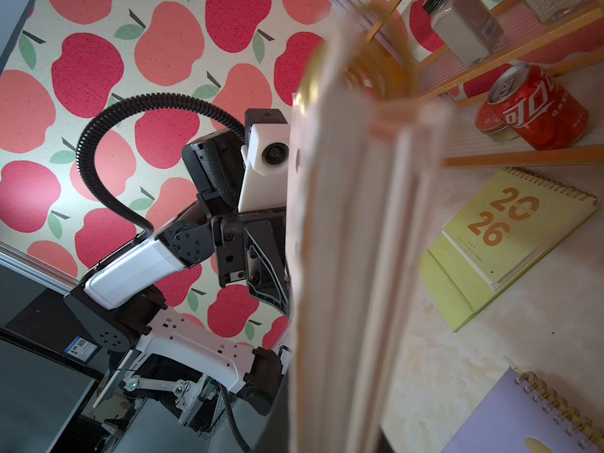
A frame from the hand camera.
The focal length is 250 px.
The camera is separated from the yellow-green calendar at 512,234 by 31.4 centimeters.
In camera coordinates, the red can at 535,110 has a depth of 29.4 centimeters.
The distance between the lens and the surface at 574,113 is 29.4 centimeters.
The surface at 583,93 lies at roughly 33.4 centimeters from the camera.
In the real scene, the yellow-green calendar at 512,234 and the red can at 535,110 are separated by 14.8 centimeters, point to point.
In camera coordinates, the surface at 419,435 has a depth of 30.2 centimeters.
